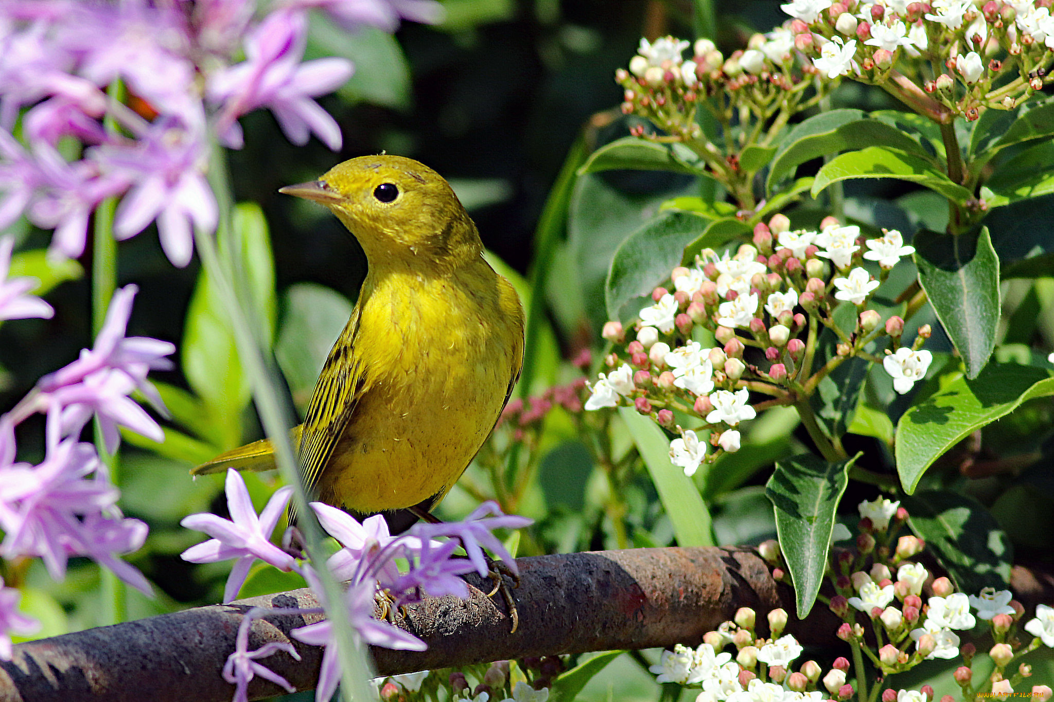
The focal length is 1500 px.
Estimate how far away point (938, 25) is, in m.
0.268
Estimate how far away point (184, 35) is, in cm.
17.5
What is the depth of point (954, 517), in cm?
29.0
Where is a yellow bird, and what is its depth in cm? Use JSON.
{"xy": [404, 348], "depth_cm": 30.3}
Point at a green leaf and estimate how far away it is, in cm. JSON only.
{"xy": [889, 169], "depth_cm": 27.2}
